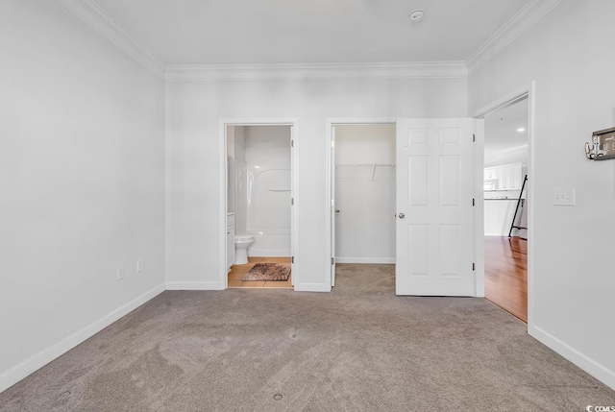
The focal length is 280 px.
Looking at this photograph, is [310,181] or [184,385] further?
[310,181]

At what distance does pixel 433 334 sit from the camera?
2.23 meters

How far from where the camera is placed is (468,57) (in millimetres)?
3012

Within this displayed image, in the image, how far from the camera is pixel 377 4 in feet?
7.25

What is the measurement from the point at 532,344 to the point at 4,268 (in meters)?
3.58

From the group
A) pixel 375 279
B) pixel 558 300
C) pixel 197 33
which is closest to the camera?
pixel 558 300

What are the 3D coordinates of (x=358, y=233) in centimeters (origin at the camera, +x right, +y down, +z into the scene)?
(87, 47, 470)

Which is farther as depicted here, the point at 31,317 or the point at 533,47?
the point at 533,47

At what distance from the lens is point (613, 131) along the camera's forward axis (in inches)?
62.9

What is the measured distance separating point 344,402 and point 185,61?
11.7ft

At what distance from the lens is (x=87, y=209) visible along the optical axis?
2.22 meters

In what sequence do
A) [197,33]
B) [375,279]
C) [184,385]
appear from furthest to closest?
[375,279] > [197,33] > [184,385]

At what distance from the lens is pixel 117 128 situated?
2537 millimetres

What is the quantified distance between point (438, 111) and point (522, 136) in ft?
16.1

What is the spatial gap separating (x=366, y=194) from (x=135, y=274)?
3.46 metres

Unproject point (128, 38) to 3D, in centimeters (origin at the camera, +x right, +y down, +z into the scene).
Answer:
(-169, -158, 262)

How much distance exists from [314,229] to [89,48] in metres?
2.63

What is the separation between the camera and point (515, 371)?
176cm

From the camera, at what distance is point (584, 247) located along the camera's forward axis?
1.80 meters

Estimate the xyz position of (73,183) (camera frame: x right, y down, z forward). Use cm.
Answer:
(-177, -17, 210)

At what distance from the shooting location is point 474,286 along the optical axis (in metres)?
3.06

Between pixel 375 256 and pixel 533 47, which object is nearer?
pixel 533 47

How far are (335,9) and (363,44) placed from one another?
615 mm
